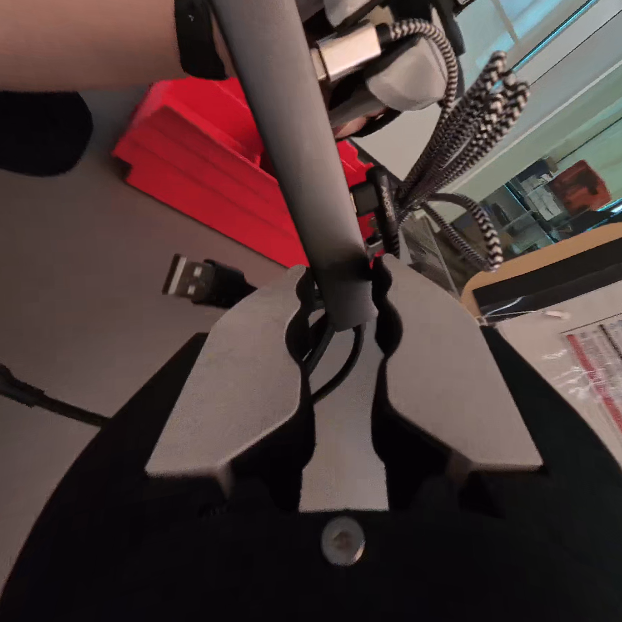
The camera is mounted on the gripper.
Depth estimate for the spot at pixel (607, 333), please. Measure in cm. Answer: approximately 35 cm
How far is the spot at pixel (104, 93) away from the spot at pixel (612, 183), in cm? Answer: approximately 547 cm
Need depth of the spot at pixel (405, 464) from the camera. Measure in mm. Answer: approximately 73 mm
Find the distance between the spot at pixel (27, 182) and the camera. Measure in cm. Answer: approximately 30 cm
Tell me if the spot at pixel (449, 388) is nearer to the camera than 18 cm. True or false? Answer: true
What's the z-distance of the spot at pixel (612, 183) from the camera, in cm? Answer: approximately 399 cm
